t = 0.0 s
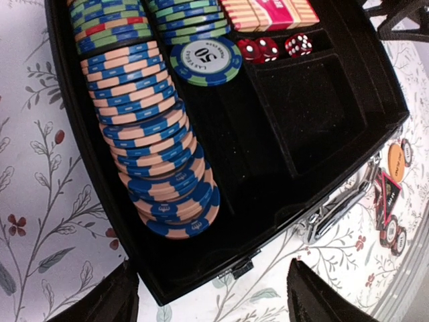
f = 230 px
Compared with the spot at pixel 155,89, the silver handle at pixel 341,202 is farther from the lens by 0.09 m.
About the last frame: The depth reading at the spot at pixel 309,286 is 0.07 m.
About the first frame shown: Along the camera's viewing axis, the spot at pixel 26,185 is 0.10 m out.
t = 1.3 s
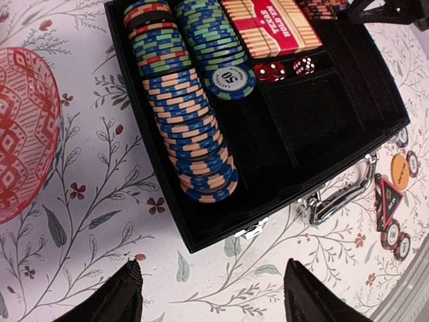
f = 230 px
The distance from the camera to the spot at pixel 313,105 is 0.20 m.
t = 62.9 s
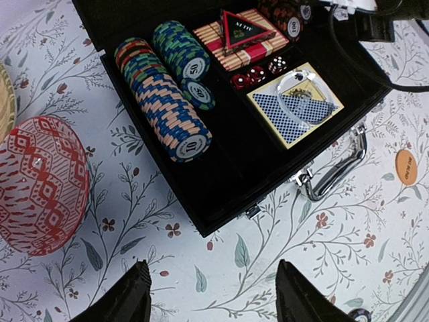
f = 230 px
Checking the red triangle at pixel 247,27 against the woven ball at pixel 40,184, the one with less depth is the woven ball.
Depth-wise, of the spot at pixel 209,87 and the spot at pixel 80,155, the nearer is the spot at pixel 80,155.
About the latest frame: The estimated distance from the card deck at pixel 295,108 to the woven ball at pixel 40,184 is 0.26 m.
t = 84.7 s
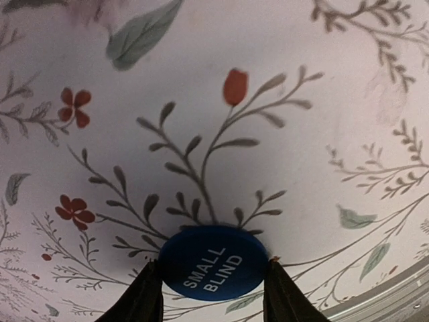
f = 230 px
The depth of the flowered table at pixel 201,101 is 0.07 m.
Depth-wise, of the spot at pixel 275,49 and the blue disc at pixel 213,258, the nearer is the spot at pixel 275,49.
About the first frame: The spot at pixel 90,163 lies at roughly 0.08 m from the camera.
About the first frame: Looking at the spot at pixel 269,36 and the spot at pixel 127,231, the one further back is the spot at pixel 269,36.
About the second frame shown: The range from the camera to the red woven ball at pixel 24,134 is 0.14 m.
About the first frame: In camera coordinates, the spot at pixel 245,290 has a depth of 0.14 m.
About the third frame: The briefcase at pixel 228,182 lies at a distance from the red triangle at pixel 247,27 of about 0.16 m.
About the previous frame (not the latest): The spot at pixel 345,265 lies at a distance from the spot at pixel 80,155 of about 0.28 m.
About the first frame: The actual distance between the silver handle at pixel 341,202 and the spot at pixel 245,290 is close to 0.11 m.
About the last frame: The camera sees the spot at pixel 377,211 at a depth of 0.09 m.
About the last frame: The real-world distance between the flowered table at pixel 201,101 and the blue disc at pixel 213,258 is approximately 0.06 m.
